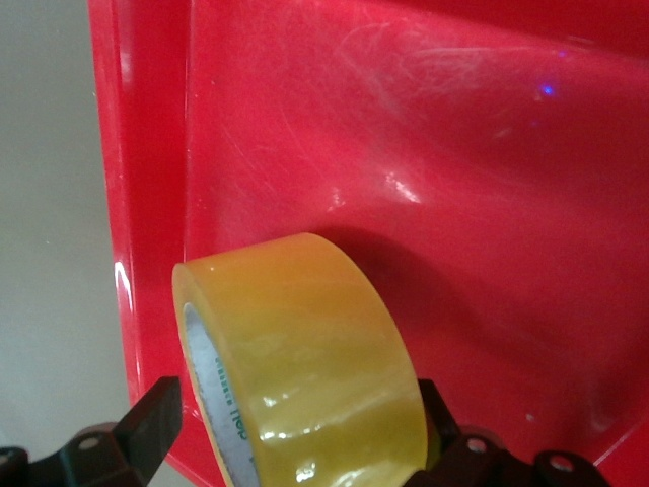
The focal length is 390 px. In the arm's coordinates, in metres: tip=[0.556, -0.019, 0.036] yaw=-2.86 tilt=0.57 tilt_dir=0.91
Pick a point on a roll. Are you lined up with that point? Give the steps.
Roll: at (304, 354)
Going straight down, the gripper lands at: (339, 337)
Error right in the picture ~ 0.018 m, ignoring height (the point only appears left of the landing spot because of the viewpoint)
Error up in the picture ~ 0.046 m, ignoring height (the point only appears below the landing spot because of the viewpoint)
Picture right, in the arm's axes = (cos(yaw), sin(yaw)) = (cos(-2.86), sin(-2.86)) = (-0.961, -0.278)
Picture up, in the arm's axes = (-sin(yaw), cos(yaw)) = (0.278, -0.961)
Move = error right * picture right + error up * picture up = 0.018 * (-0.961, -0.278) + 0.046 * (0.278, -0.961) = (-0.005, -0.049) m
Target = tip + move = (0.556, -0.019) + (-0.005, -0.049) = (0.551, -0.068) m
Distance to move = sqrt((-0.005)**2 + (-0.049)**2) = 0.049 m
Lined up (within 0.02 m)? 0.049 >= 0.02, so no
